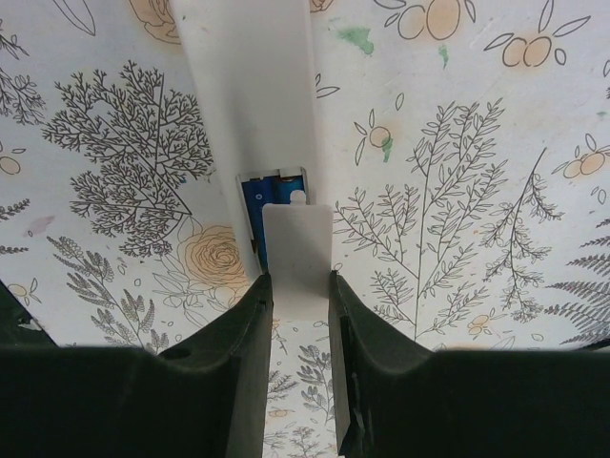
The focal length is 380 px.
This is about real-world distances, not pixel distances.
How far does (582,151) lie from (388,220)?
0.083 m

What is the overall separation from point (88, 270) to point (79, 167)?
0.057 m

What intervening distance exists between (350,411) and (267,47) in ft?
0.296

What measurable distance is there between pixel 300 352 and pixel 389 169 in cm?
13.2

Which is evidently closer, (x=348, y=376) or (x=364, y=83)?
(x=348, y=376)

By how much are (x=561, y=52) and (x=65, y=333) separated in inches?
10.23

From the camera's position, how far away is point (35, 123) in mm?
130

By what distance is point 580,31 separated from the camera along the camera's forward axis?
0.401 feet

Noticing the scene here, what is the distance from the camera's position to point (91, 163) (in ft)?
0.462

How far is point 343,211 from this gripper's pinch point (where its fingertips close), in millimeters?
37

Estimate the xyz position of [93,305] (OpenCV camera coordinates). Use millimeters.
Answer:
(-109, 37, 191)

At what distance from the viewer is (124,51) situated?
117 mm

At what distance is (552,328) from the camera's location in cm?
23.2

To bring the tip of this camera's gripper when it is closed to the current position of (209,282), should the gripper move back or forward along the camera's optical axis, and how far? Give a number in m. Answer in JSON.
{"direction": "forward", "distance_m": 0.037}

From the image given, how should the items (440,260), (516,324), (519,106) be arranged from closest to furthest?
(519,106) → (440,260) → (516,324)

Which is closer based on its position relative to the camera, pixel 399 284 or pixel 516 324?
pixel 399 284

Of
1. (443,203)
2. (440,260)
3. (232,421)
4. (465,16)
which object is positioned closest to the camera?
(232,421)

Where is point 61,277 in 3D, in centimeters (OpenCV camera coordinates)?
(-11.6, 2.1, 17.7)

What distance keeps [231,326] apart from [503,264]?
15.7 centimetres

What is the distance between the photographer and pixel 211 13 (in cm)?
9.2

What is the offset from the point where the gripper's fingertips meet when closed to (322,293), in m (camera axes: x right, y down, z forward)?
(0.008, 0.005, 0.003)

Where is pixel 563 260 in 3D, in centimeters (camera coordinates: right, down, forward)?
(13.4, 1.4, 19.2)

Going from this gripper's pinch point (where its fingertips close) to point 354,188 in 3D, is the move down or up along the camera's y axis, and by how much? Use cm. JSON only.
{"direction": "up", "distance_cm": 3.8}

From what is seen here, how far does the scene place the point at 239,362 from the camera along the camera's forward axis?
69 millimetres

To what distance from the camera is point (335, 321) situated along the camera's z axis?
10.9 cm

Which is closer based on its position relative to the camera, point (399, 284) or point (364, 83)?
point (364, 83)

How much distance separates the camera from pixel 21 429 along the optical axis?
0.030 meters
